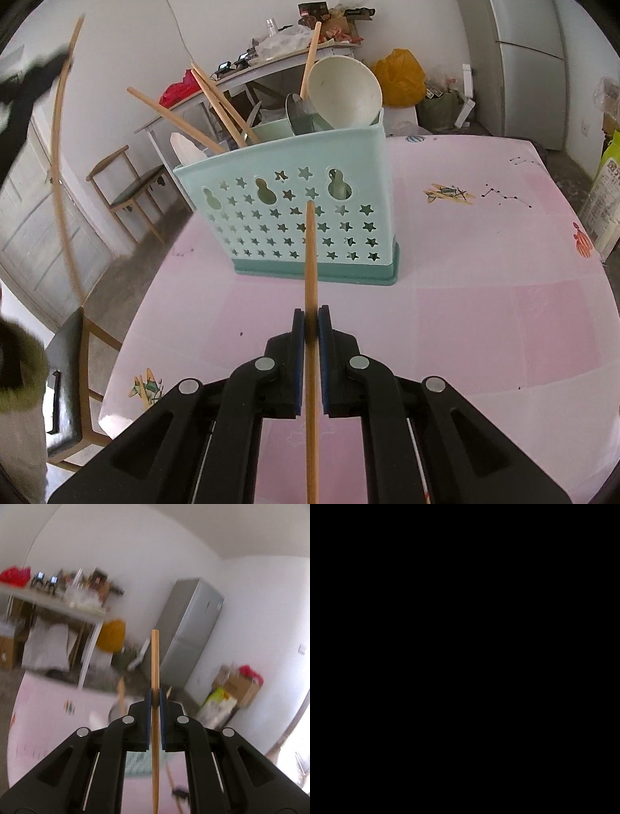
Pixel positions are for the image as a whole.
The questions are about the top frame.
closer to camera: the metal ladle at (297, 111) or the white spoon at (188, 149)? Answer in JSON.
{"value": "metal ladle"}
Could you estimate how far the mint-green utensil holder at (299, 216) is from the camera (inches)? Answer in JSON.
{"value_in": 8}
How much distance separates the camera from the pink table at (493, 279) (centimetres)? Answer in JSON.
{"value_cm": 18}
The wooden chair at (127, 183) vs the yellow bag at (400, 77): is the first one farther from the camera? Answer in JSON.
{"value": true}
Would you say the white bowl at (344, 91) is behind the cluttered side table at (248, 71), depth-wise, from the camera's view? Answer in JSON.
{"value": false}
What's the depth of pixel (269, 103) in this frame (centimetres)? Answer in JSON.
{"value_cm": 183}
